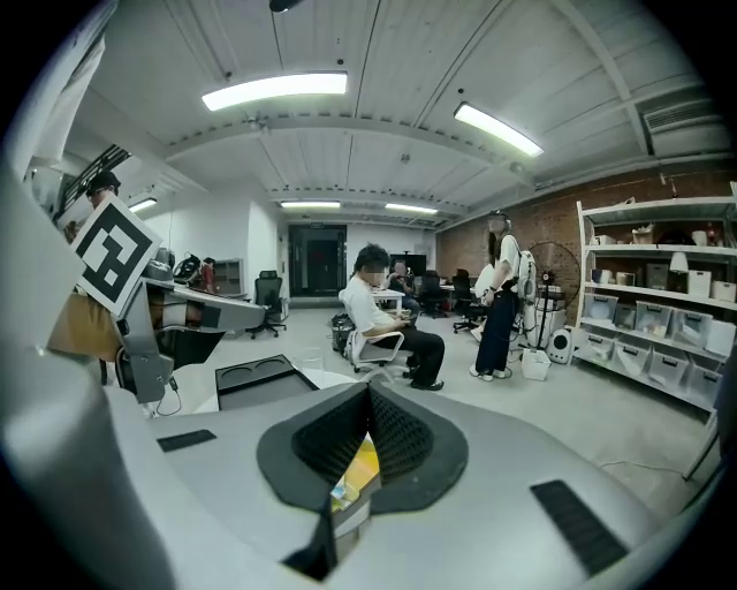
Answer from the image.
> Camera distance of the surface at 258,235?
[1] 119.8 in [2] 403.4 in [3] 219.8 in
1
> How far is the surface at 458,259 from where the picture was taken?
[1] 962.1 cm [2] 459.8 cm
2
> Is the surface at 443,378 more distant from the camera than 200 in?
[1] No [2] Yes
1
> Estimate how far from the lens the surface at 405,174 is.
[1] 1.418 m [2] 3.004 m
2
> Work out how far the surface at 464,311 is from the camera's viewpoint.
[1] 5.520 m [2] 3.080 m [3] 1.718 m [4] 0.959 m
2
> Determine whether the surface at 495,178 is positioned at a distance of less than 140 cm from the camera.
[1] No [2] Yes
1
